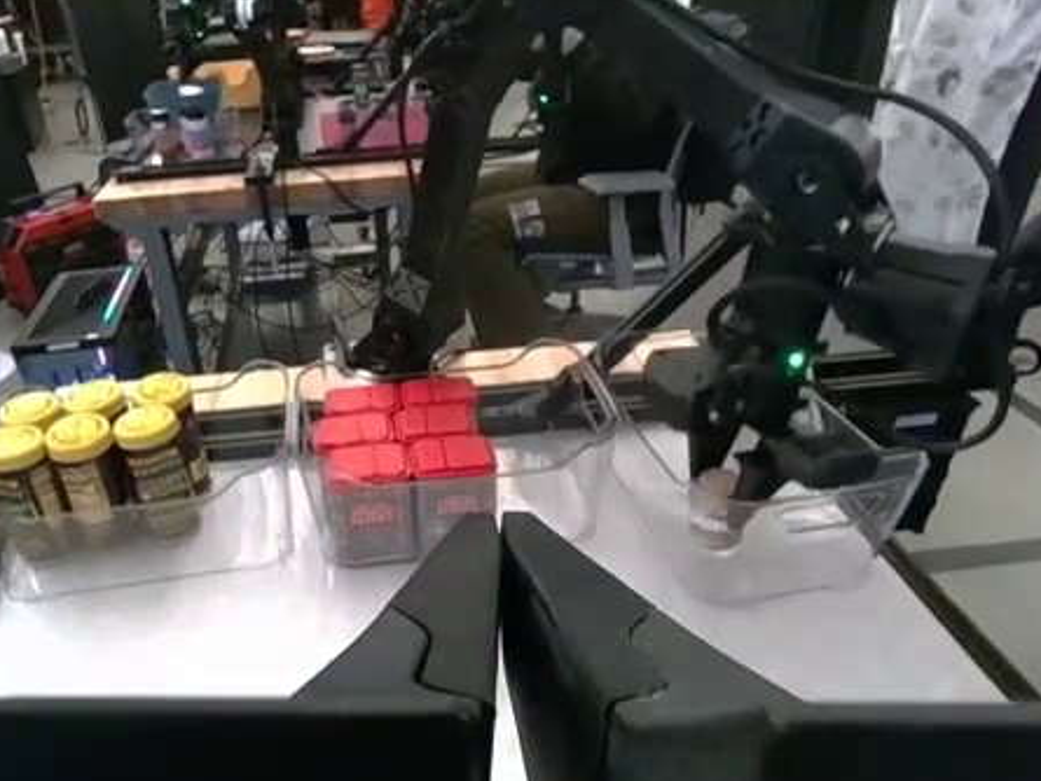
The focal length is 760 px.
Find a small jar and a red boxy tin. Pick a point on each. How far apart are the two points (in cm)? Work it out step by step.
Small jar: pixel (150, 431), depth ~ 59.2 cm
Red boxy tin: pixel (452, 461), depth ~ 57.6 cm
Offset across the image ~ 23.6 cm
Depth offset = 59.2 - 57.6 = 1.6 cm
Straight-line distance = sqrt(offset across the image**2 + depth offset**2) = sqrt(23.6**2 + 1.6**2) = 23.7 cm
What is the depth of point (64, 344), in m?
1.718
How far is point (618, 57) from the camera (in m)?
0.478
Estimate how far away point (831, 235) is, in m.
0.438
